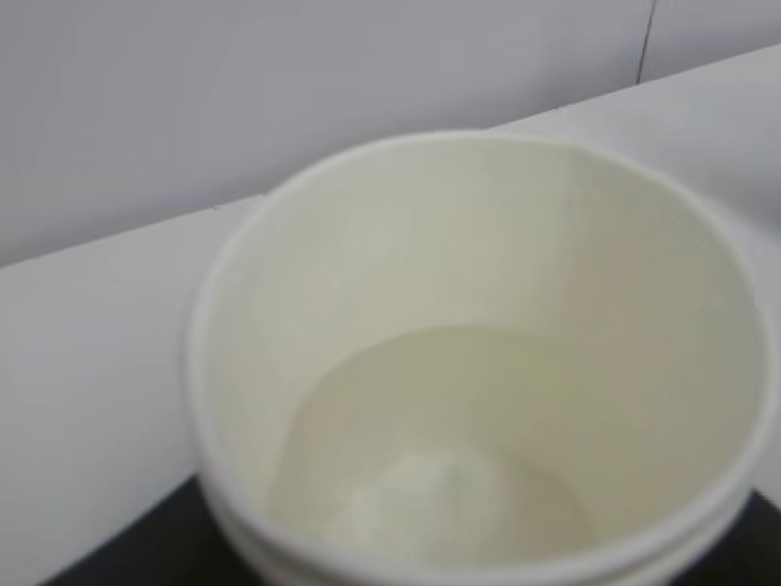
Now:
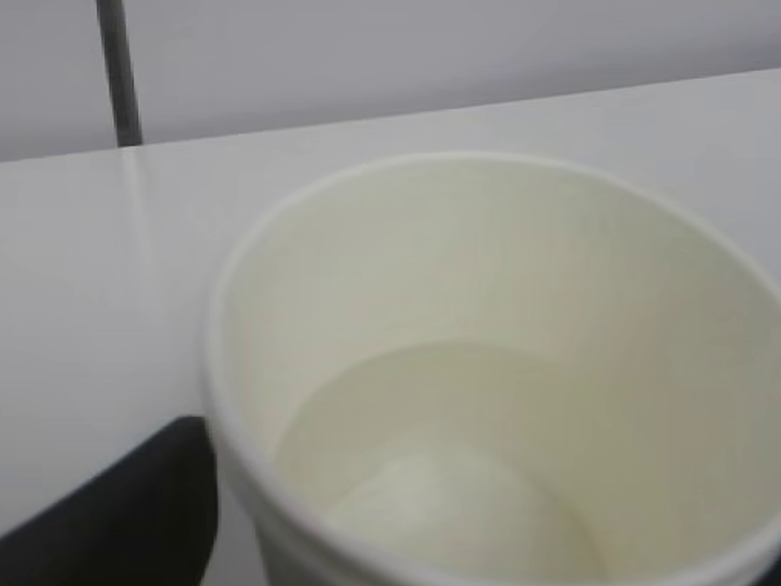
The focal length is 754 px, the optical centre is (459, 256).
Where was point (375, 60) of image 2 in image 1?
[174, 160]
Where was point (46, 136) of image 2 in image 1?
out of view
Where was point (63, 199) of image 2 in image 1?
out of view
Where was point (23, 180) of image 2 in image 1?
out of view
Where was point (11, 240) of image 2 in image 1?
out of view
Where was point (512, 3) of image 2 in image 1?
[308, 85]
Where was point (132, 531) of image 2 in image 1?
on the gripper
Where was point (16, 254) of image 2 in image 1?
out of view
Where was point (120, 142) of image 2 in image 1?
out of view
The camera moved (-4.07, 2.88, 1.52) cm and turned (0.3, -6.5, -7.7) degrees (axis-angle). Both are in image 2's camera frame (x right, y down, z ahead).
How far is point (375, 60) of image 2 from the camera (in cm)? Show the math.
In image 1: (174, 160)
Lens distortion: small
Without the rotation = (174, 160) rotated by (-0.3, 6.5, 7.7) degrees = (282, 137)
Disparity in x = 282 - 375 = -93 px
Pixels from centre = 282 - 459 = -177 px
Depth = (focal length × move right - pixels from centre × move ahead) / disparity = (754 × (-4.07) - (-177) × 1.52) / (-93) = (-3068.78 - (-269.04)) / (-93) = -2799.74 / (-93) = 30.1 cm
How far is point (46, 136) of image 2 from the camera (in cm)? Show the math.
In image 1: out of view, so can't triangulate
Estimated depth ≈ 26.3 cm
